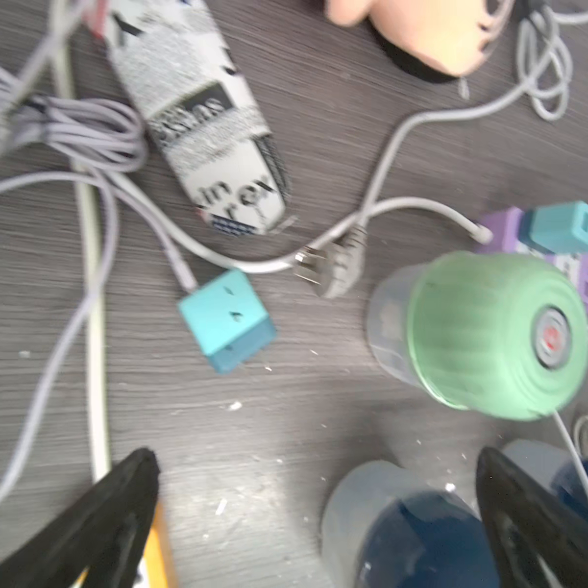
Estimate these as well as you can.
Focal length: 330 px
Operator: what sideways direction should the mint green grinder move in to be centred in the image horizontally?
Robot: left
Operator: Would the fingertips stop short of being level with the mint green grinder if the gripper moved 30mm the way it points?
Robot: yes
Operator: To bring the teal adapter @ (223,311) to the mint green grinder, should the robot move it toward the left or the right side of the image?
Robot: right
